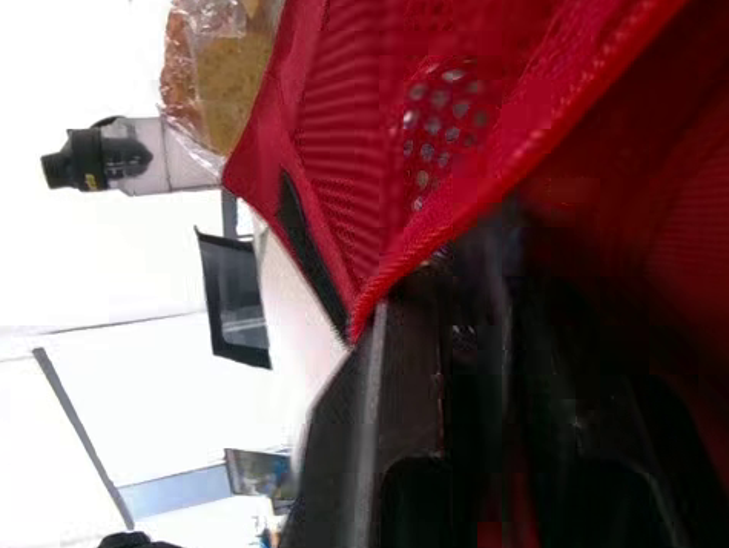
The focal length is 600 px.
> How much distance separates the camera from the spot at column 359, row 238 in centimetres? Round it. Reply in plain English.
12 cm.
> What's the z-distance of the spot at column 390, row 92 from the camera in centimetres? Round it. Reply in plain English.
The camera is 11 cm from the spot at column 390, row 92.
> distance from camera to the spot at column 405, row 95 in centimetres? Round it. Reply in plain English.
I'd say 11 cm.
> how far away is the spot at column 161, row 141 from the spot at column 415, row 89
Measure in centimetres. Round it. Reply in plain English.
Straight line: 56 cm.
> Compute the norm of the vector from the spot at column 359, row 238 to the spot at column 405, row 95. Measure in centimetres. Round it. Reply in plain English.
Looks like 3 cm.
> Which is closer to the camera if you compare the spot at column 441, row 151 and the spot at column 161, row 141? Reply in plain English.
That's the spot at column 441, row 151.
> If you stretched a string from the spot at column 390, row 92 straight to the spot at column 441, row 151, how long would it be in centimetres? Round it. Reply in plain English.
They're about 2 cm apart.
> Judge whether the spot at column 415, row 89 lies more than 16 cm away from the camera.
no
